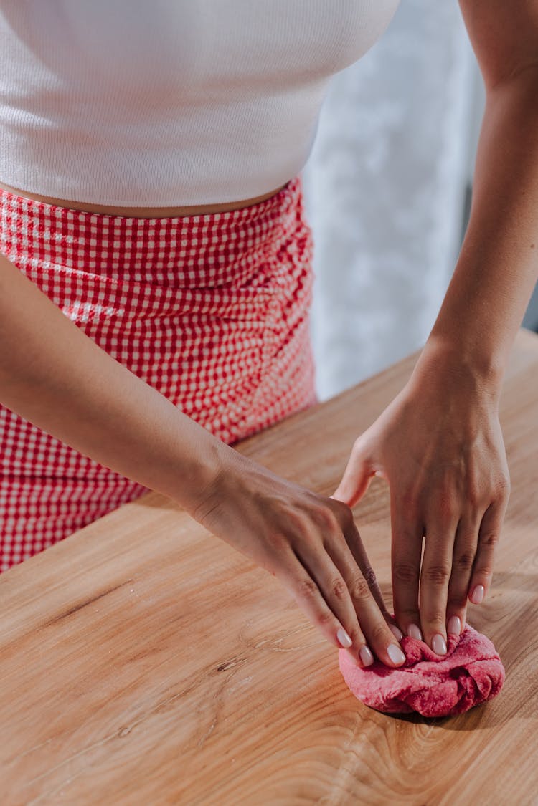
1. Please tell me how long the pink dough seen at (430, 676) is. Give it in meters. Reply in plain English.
The estimated length of the pink dough seen at (430, 676) is 0.090 m.
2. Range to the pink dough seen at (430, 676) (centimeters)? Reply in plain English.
Measured from the camera, the pink dough seen at (430, 676) is 81.0 cm away.
